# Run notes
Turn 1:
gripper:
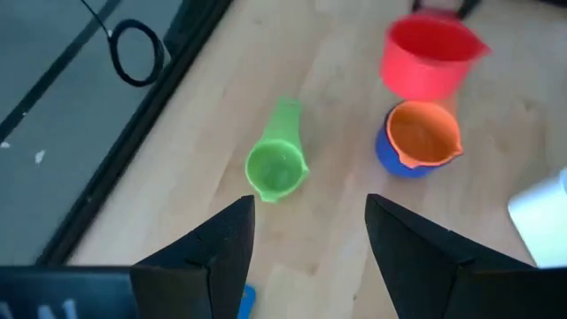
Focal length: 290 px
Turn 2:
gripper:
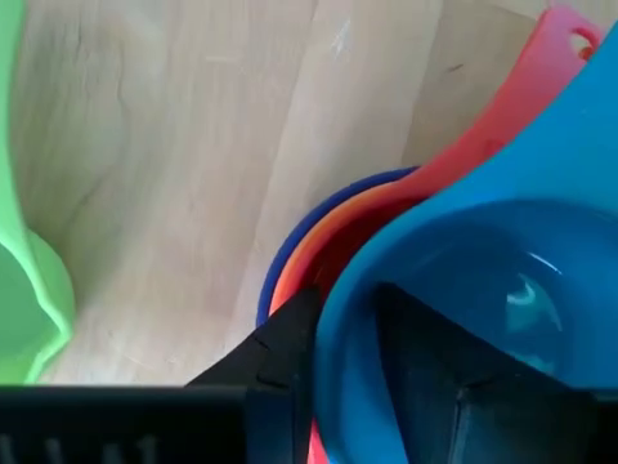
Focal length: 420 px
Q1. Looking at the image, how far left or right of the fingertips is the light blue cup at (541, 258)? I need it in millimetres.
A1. 50 mm right

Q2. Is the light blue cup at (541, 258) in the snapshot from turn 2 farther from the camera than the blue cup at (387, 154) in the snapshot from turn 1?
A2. no

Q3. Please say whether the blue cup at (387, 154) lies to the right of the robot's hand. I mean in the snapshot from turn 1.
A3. yes

